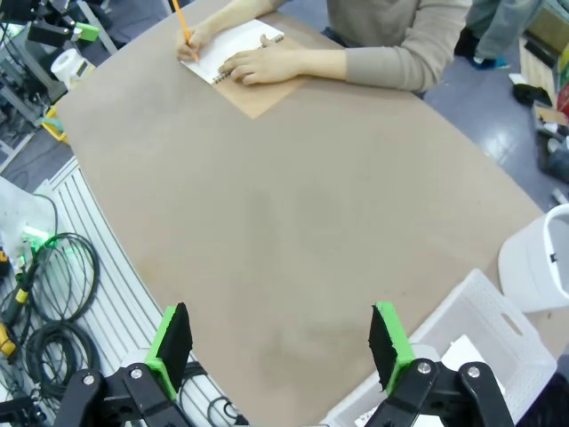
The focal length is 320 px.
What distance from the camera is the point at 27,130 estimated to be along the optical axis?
6.057ft

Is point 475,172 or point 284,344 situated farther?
point 475,172

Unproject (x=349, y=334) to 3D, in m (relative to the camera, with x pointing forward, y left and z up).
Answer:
(0.435, -0.092, -0.159)

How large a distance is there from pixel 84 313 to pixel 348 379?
60.3 cm

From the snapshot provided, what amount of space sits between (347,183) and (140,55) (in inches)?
24.55

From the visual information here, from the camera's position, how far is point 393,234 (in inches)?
18.77

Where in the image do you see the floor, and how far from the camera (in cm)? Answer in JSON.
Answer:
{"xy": [44, 158], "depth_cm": 176.7}

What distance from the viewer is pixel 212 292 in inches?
18.76

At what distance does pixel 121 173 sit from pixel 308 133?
36.7cm

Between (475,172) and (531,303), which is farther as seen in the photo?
(475,172)

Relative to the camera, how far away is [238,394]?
42.0 cm

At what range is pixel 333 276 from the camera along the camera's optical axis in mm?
465

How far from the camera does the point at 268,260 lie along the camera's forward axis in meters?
0.484

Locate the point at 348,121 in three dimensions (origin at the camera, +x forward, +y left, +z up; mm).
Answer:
(554, -115, 181)

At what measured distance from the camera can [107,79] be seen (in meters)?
0.682

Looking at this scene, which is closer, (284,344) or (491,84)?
(284,344)

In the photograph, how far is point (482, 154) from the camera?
0.507 metres

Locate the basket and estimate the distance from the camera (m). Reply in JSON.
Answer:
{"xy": [480, 310], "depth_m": 0.411}

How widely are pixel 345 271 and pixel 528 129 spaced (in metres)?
1.846
